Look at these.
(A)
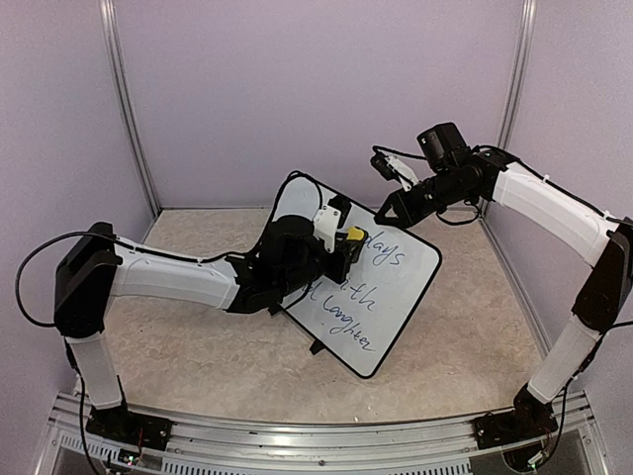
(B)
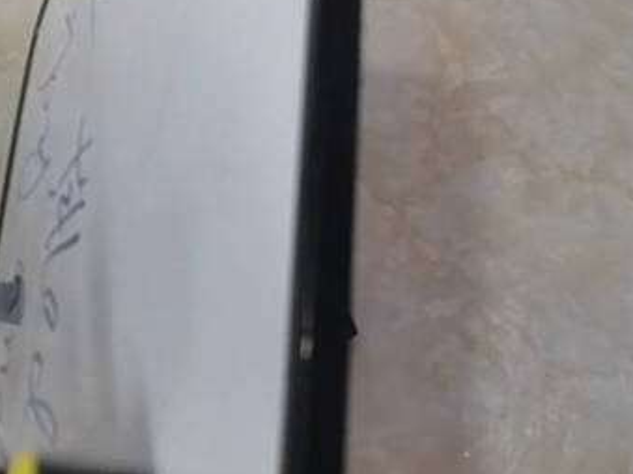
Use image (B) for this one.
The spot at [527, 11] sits 41.0 cm from the camera.
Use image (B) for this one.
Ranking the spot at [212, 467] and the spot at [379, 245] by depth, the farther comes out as the spot at [379, 245].
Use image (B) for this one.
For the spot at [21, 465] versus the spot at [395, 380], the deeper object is the spot at [395, 380].
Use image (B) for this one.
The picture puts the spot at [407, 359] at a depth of 36.0 cm.
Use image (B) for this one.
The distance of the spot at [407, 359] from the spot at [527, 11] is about 16.3 cm.
